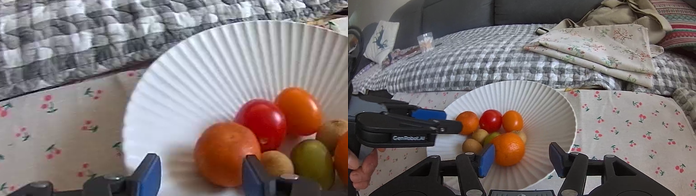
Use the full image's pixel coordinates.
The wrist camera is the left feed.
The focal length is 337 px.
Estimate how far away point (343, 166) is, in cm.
17.7
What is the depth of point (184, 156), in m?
0.194
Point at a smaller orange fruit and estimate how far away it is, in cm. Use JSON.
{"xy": [299, 108], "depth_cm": 21.4}
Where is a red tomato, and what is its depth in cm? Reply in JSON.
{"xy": [262, 122], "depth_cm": 20.0}
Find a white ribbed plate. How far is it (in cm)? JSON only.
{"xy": [251, 51], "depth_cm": 25.8}
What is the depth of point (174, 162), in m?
0.187
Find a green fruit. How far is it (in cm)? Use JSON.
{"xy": [314, 163], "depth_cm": 18.6}
